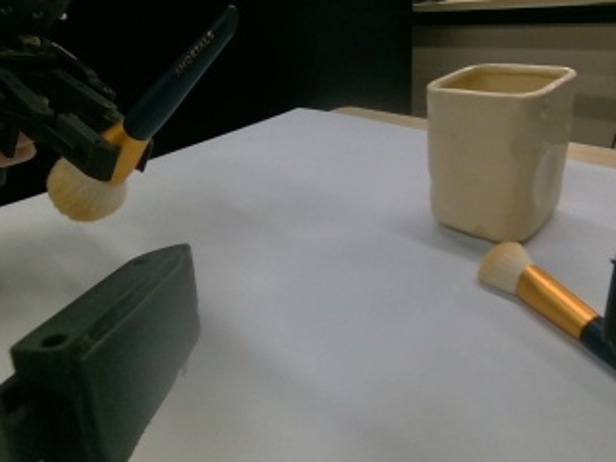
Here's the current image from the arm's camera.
How long is the gold ferrule at (543, 293) at its longest point? (Unit: cm)
The real-world length of the gold ferrule at (543, 293) comes to approximately 4.3 centimeters.
Could you tell me whether the gold ferrule at (543, 293) would fit into a gap 3 centimeters wide?
yes
